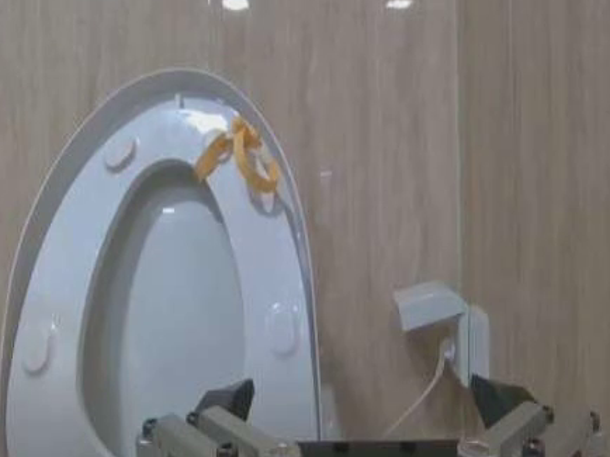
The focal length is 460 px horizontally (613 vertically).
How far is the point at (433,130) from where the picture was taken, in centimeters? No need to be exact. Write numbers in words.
ninety-one centimetres
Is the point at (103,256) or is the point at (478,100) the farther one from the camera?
the point at (478,100)
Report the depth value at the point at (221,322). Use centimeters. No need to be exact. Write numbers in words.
sixty-three centimetres
